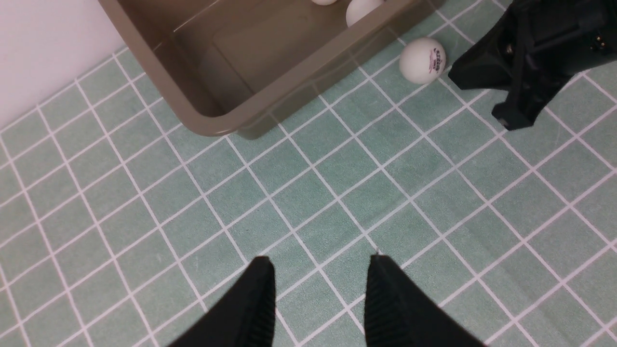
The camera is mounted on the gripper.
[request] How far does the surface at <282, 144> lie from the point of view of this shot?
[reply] 40.8 centimetres
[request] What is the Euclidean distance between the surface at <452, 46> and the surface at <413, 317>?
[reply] 38.5 centimetres
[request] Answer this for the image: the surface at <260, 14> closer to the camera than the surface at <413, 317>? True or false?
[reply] false
